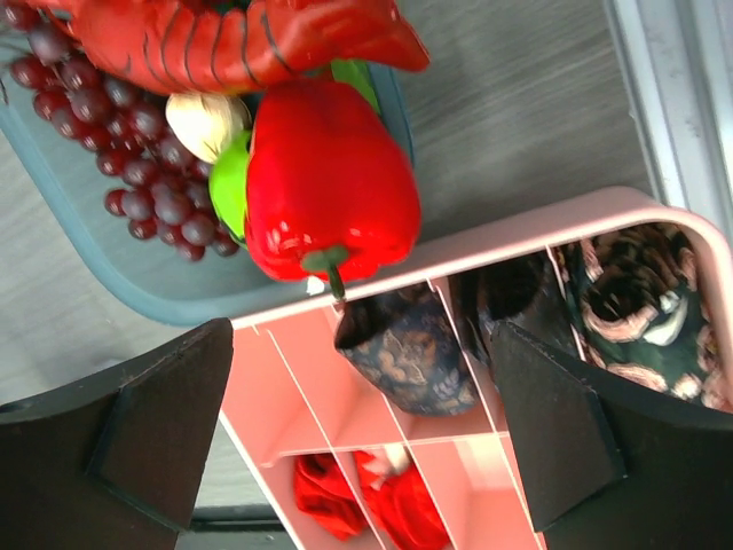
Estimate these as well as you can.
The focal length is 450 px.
Q1. Estimate how far from the lens the glossy red pepper at pixel (332,189) is. Use inches.
A1. 6.4 in

Q2. To pick up the glossy red pepper at pixel (332,189), how wide is it across? Use inches.
A2. 2.6 in

Q3. distance camera the blue tray
Use inches.
A3. 12.2 in

